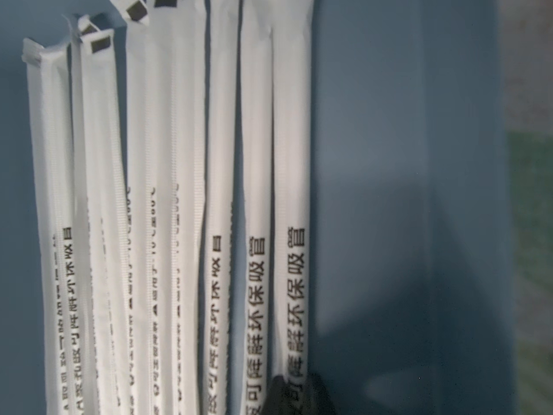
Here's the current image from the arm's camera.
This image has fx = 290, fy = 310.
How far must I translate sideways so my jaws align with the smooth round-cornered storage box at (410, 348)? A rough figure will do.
0.04 metres right.
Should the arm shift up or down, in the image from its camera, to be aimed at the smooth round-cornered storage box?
Up.
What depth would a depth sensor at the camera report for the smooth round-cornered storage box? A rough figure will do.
0.08 metres.
